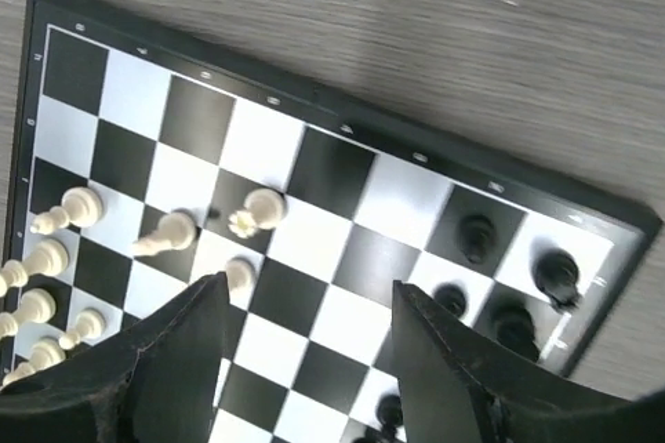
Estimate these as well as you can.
the board near (x=138, y=112) sideways correction: Left by 7.8 cm.
the white pawn near (x=36, y=308) offset left or right: Left by 14.6 cm.
